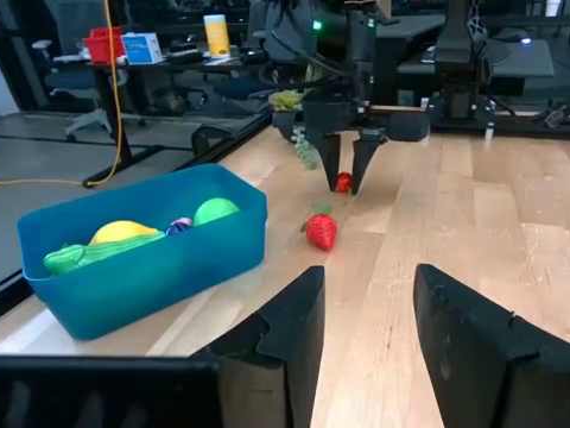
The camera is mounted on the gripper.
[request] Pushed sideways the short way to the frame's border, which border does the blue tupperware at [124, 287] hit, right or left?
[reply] left
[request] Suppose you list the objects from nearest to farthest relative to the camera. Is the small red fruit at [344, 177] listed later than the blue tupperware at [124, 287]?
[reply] yes
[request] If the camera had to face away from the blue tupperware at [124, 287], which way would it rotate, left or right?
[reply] right
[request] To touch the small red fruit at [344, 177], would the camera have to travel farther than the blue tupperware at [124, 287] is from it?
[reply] yes
